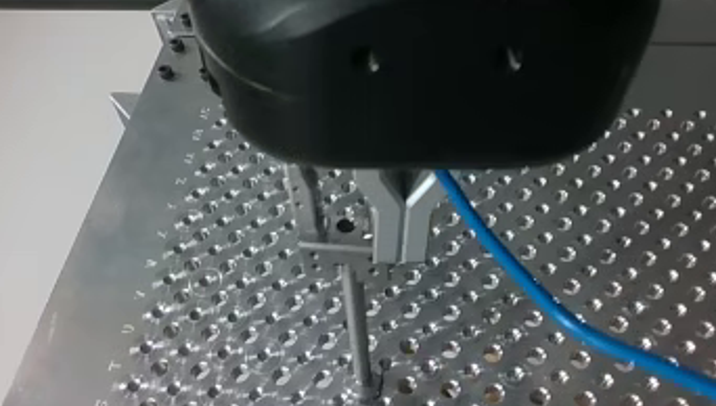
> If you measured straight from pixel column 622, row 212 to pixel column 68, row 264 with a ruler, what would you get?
306 millimeters.
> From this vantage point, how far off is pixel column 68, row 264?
350 millimeters.
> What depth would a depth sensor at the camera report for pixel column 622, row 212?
351 millimeters.
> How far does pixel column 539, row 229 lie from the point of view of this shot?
346 millimeters.
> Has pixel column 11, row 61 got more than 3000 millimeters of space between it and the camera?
Nope.
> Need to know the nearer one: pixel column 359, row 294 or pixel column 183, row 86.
Pixel column 359, row 294.
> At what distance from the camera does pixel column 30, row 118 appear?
1487 millimeters.
